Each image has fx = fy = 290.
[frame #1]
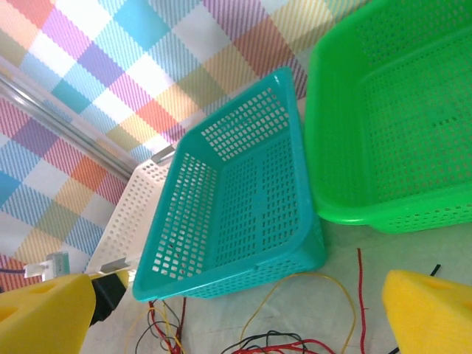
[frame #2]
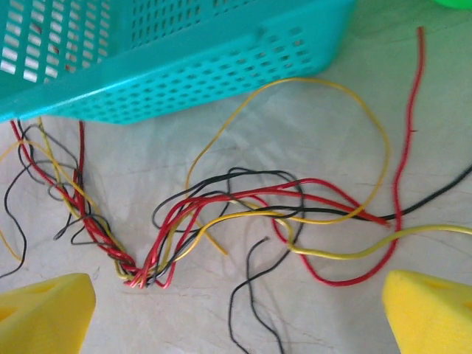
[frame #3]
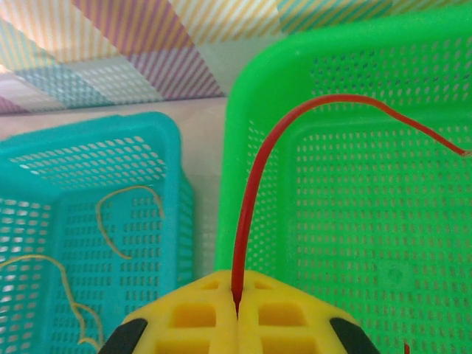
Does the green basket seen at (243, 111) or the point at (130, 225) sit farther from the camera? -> the point at (130, 225)
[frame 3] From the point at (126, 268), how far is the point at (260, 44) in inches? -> 11.0 inches
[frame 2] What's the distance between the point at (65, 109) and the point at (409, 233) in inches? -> 9.1 inches
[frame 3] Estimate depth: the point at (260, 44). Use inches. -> 11.0 inches
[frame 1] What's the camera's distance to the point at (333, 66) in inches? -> 17.8 inches
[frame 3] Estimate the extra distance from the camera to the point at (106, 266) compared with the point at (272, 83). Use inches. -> 3.7 inches
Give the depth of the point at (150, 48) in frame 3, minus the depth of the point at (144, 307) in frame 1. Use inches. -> -8.3 inches
